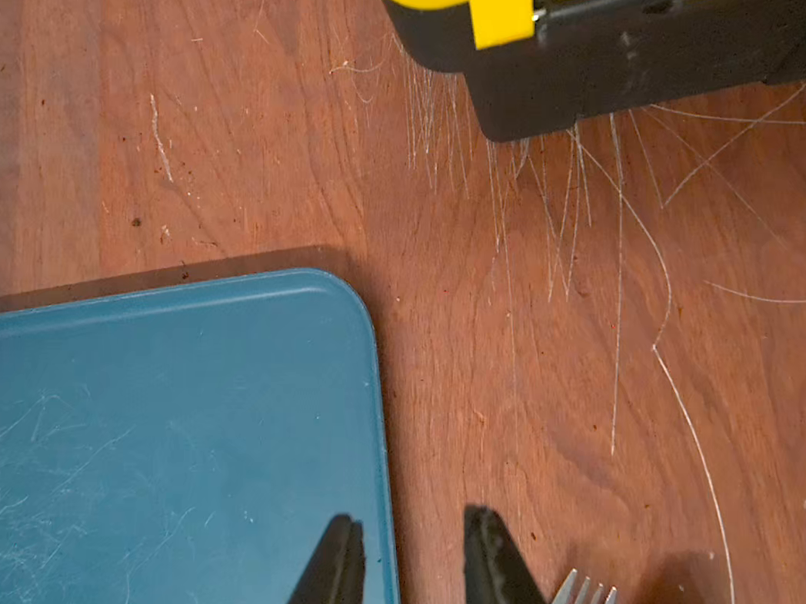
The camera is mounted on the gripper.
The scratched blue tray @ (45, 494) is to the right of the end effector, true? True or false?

False.

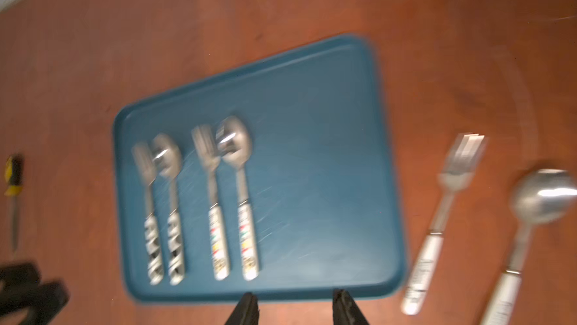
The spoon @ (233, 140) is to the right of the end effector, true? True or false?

False.

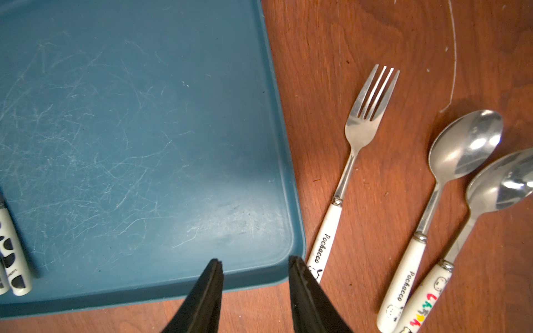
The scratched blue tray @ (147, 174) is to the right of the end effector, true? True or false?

False.

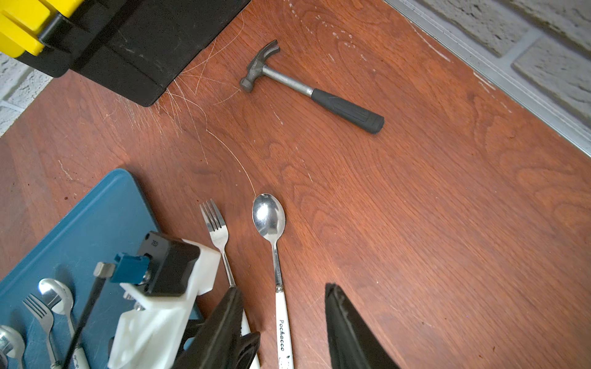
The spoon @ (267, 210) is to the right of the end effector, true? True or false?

False.

